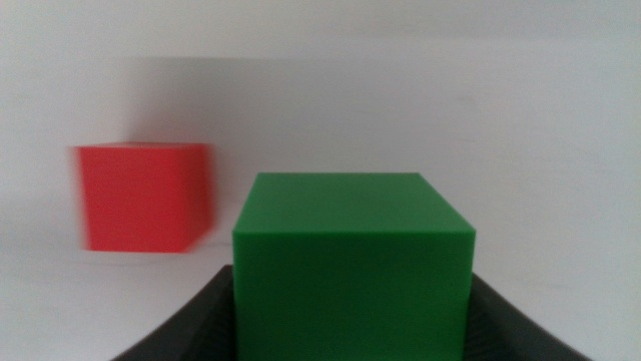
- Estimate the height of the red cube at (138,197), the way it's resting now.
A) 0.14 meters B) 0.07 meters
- B) 0.07 meters
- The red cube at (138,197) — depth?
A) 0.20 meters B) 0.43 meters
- A) 0.20 meters
